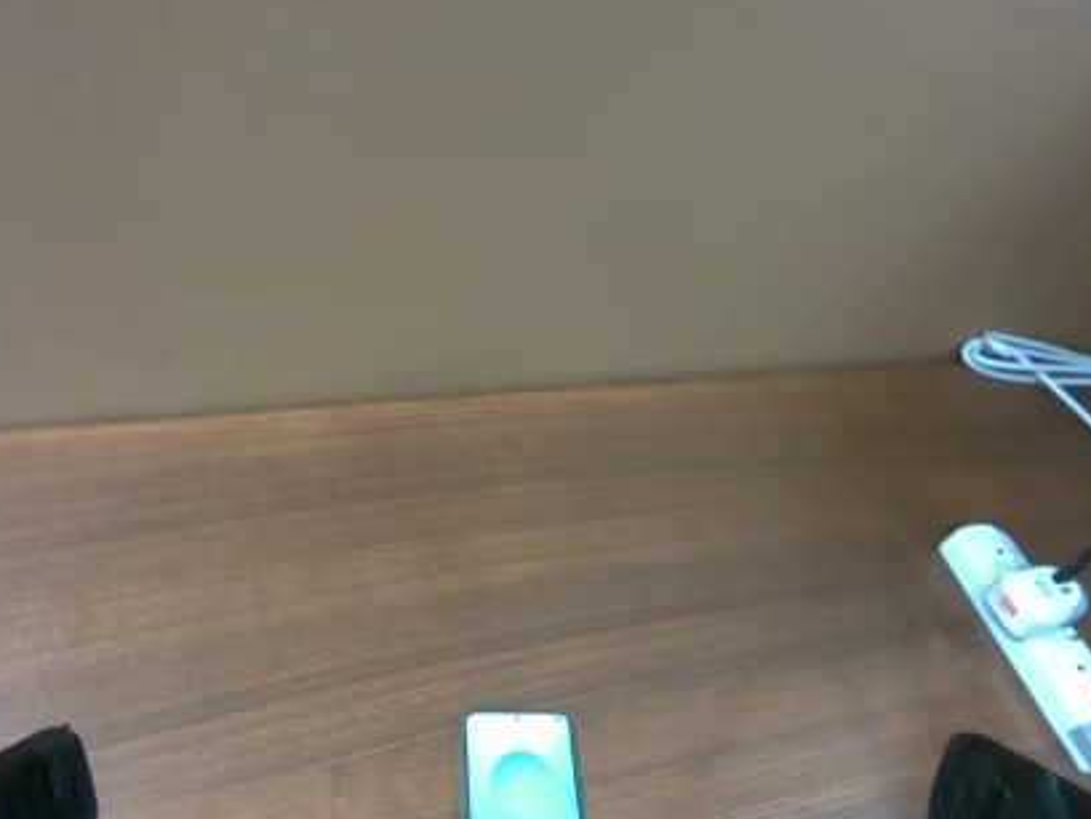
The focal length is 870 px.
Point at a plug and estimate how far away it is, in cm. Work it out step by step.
Location: (1036, 604)
Endpoints: (996, 613), (1077, 586)
Size in pixels = √((1077 − 996)² + (613 − 586)²) = 85 px
Physical size ≈ 6.3 cm
Depth = focal length × physical size / size in pixels = 870 × 6.3 / 85 = 64.5 cm
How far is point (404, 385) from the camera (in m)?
0.692
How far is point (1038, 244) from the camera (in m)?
0.798
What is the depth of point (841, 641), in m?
0.651
